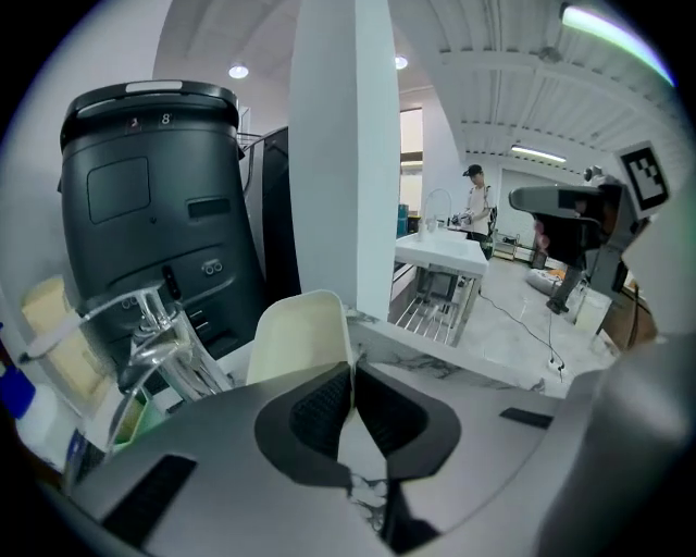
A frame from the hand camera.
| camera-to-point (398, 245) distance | 31.3 inches |
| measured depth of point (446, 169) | 141.9 inches |
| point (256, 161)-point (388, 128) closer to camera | point (388, 128) |
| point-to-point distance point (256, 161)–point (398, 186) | 26.2 inches |
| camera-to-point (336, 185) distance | 12.6 inches |
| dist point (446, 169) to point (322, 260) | 201.6 inches |
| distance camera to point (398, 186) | 16.8 inches |
